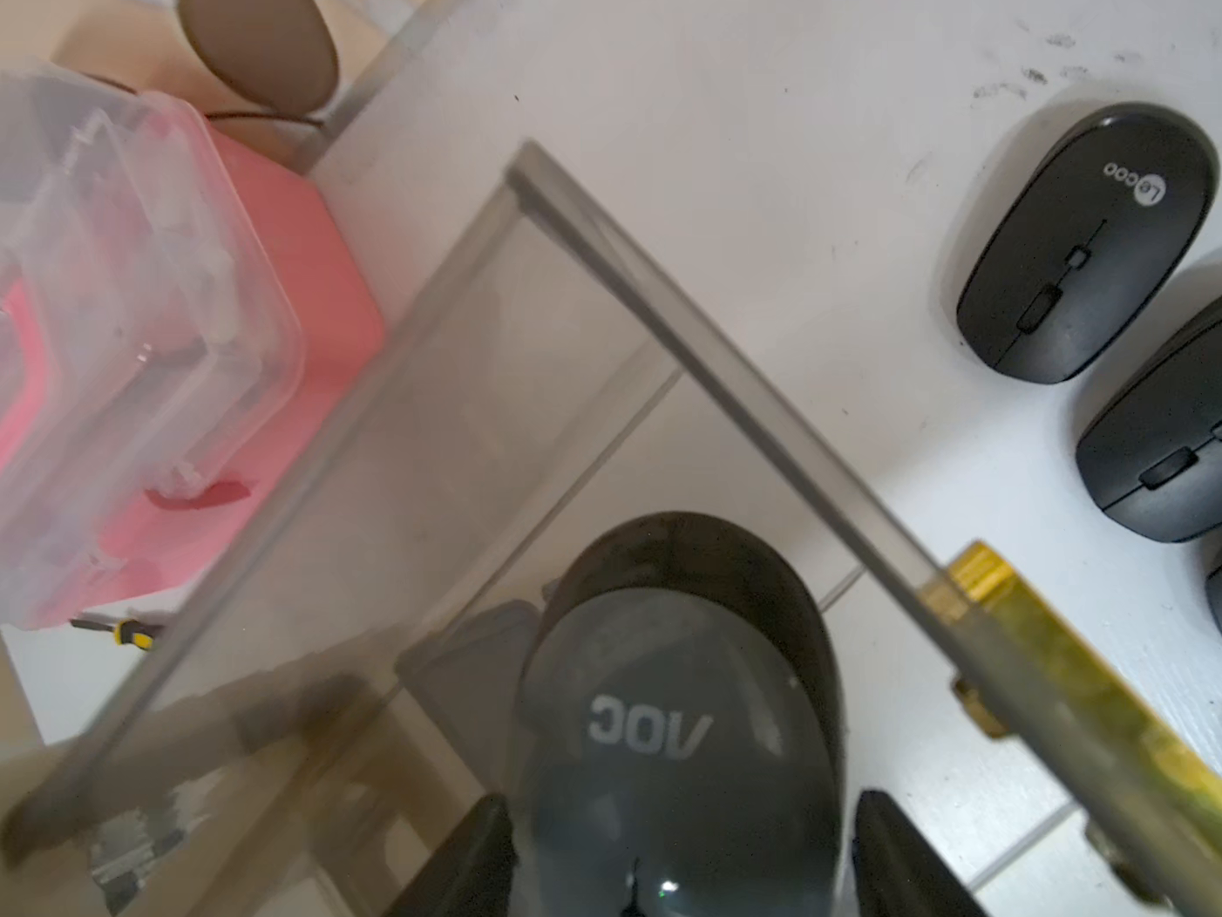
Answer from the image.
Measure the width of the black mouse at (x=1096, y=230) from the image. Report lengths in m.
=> 0.056 m
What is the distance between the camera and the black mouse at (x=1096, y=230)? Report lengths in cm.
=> 20.4 cm
